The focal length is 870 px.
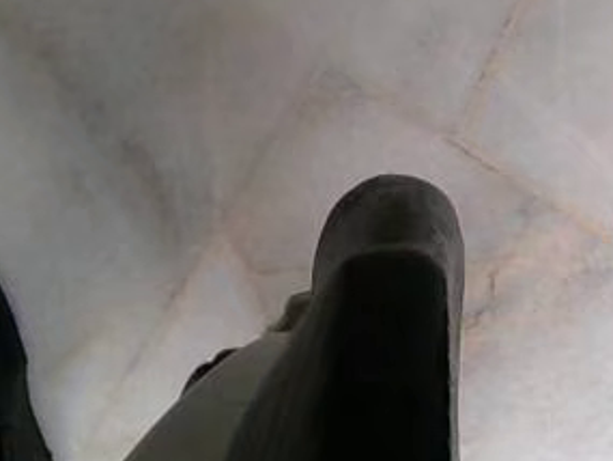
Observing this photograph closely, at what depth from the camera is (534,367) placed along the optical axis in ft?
2.094

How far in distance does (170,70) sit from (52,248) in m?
0.159

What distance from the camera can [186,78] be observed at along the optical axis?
656mm

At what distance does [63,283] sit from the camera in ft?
2.233

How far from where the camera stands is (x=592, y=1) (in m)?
0.610

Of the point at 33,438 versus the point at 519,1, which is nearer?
the point at 519,1

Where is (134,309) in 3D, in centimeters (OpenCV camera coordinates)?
(-12.4, 5.8, 67.5)

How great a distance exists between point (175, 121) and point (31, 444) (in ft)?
0.847

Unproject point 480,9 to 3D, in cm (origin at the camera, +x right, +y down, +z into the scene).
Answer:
(12.9, -16.2, 62.2)

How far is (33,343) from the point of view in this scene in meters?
0.688

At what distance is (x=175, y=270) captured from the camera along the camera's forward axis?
26.30 inches

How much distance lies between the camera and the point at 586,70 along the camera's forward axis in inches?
24.20

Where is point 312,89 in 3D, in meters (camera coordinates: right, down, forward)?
(0.006, -0.104, 0.644)

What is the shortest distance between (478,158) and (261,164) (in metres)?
0.161

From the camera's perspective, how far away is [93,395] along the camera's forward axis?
68.5 centimetres

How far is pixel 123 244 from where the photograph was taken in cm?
67.2

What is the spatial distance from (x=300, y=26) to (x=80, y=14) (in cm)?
16.3

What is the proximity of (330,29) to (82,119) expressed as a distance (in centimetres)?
19.5

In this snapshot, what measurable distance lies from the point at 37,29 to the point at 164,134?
4.84 inches
